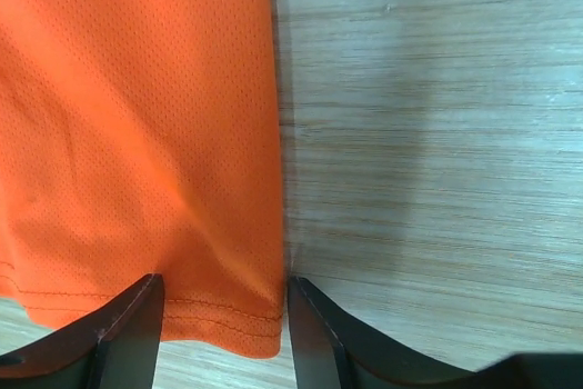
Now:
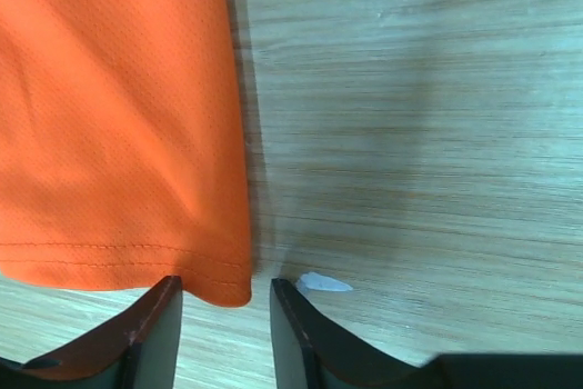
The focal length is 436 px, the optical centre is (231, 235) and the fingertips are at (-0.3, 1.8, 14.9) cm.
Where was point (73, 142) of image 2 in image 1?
[113, 200]
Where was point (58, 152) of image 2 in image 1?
[97, 208]
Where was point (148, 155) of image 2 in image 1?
[186, 214]
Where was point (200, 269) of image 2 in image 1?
[230, 322]
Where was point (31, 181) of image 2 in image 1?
[68, 234]
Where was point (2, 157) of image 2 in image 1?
[42, 210]
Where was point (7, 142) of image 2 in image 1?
[47, 197]
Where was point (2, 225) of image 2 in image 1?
[36, 274]
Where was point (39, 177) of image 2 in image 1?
[76, 230]
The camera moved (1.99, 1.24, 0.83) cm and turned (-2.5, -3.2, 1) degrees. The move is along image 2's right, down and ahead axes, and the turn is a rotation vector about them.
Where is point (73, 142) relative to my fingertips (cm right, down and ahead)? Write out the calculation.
In image 1: (113, 200)
Lens distortion: small
With the camera's turn undone = (113, 200) rotated by (2.5, 3.2, -1) degrees = (138, 183)
Disparity in x = 138 - 73 = 65 px
Pixels from centre = 138 - 231 = -93 px
Depth = (focal length · move right - pixels from centre · move ahead) / disparity = (436 · 1.99 - (-93) · 0.83) / 65 = (867.64 - (-77.19)) / 65 = 944.83 / 65 = 14.5 cm
Right of the camera = (x - centre x) · depth / focal length = (73 - 231) · 14.5 / 436 = -5.3 cm
Down from the camera = (y - centre y) · depth / focal length = (142 - 235) · 14.5 / 436 = -3.1 cm
From the fingertips = (right, down, depth) - fingertips = (-5.3, -3.1, 14.5) - (-0.3, 1.8, 14.9) = (-5.0, -4.9, -0.4) cm
If I closed now, would that point be between the fingertips? no
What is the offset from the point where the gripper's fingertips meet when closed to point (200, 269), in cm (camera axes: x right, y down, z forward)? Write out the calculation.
In image 1: (230, 322)
Lens distortion: small
With the camera's turn undone = (230, 322) rotated by (2.5, 3.2, -1) degrees = (256, 302)
Disparity in x = 256 - 200 = 56 px
Pixels from centre = 256 - 231 = 25 px
Depth = (focal length · move right - pixels from centre · move ahead) / disparity = (436 · 1.99 - 25 · 0.83) / 56 = (867.64 - 20.75) / 56 = 846.89 / 56 = 15.1 cm
Right of the camera = (x - centre x) · depth / focal length = (200 - 231) · 15.1 / 436 = -1.1 cm
Down from the camera = (y - centre y) · depth / focal length = (269 - 235) · 15.1 / 436 = 1.2 cm
From the fingertips = (right, down, depth) - fingertips = (-1.1, 1.2, 15.1) - (-0.3, 1.8, 14.9) = (-0.8, -0.6, 0.2) cm
If I closed now, would that point be between the fingertips? maybe
